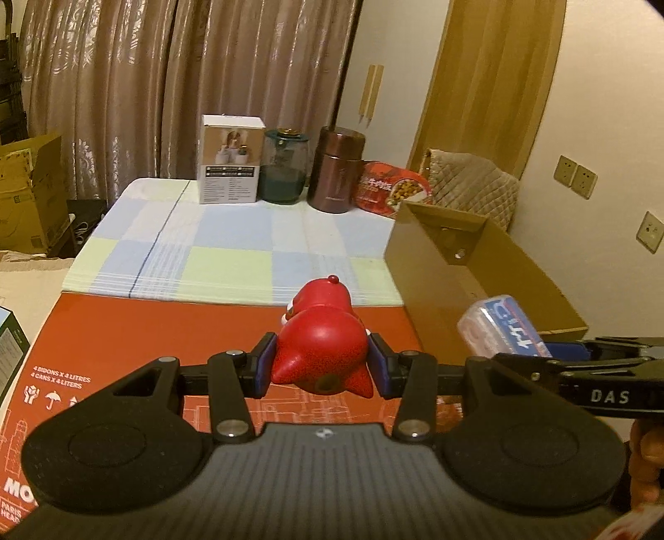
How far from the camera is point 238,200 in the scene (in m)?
0.681

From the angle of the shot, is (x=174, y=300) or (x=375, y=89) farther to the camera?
(x=375, y=89)

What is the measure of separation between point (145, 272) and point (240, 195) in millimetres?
309

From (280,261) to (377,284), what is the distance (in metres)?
0.176

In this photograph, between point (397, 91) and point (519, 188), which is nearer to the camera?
point (397, 91)

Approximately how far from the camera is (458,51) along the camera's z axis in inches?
25.94

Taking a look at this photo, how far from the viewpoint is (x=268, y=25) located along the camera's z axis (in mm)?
1140

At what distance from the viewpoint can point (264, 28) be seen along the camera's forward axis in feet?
3.754

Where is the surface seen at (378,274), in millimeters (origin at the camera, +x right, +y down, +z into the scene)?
(100, 19, 565)

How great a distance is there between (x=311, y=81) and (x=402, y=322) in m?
1.397

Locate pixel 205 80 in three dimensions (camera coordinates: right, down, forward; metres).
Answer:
(-0.566, -0.876, 1.214)

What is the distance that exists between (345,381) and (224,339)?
284mm

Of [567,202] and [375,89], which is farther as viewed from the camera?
[375,89]

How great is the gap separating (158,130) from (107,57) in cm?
53.1

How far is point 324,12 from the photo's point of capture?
1.165 m

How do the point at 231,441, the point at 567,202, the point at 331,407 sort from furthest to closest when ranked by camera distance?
1. the point at 567,202
2. the point at 331,407
3. the point at 231,441

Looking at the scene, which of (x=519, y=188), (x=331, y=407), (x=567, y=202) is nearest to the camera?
(x=331, y=407)

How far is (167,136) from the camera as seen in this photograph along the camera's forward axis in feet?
4.214

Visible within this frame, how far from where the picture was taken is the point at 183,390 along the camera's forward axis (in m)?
0.089

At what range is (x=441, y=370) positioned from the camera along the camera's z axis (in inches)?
3.77

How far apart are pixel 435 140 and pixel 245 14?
3.685 ft

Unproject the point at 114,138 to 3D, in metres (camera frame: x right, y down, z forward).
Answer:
(-1.100, -0.656, 1.257)

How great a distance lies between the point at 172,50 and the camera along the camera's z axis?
1.050 m
